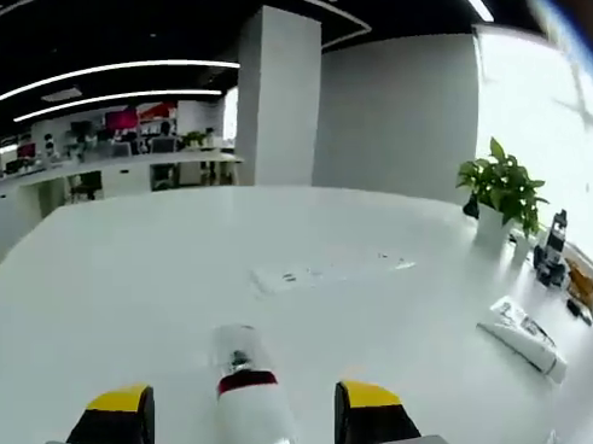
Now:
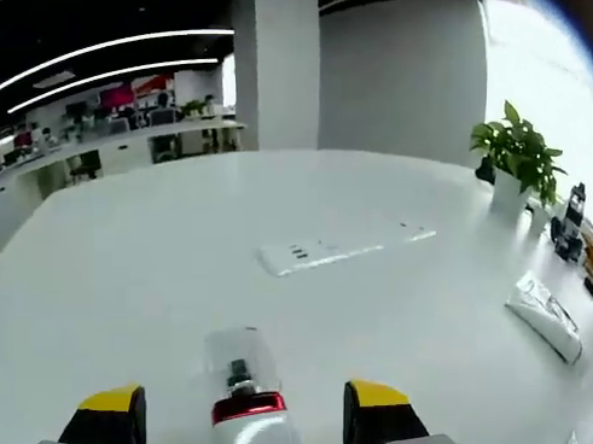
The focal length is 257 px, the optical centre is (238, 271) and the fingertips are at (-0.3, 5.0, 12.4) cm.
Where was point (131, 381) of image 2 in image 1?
[137, 381]
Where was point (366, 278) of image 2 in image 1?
[352, 299]
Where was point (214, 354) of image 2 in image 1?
[218, 348]
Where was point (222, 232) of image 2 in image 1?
[221, 256]
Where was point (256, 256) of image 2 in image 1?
[251, 279]
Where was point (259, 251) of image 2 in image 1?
[253, 275]
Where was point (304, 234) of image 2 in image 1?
[296, 261]
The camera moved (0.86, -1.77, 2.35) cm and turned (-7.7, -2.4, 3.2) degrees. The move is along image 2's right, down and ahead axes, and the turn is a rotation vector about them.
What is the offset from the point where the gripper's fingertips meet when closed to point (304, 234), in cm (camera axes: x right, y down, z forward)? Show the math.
Match in image 1: (296, 261)
Lens distortion: too large to triangulate
Estimated depth ≈ 31.2 cm
Right of the camera ≈ 8.4 cm
Down from the camera ≈ -4.6 cm
Offset = (right, down, depth) - fingertips = (8.4, -4.6, 31.2) - (-0.3, 5.0, 12.4) = (8.7, -9.6, 18.8) cm
Between the fingers? no
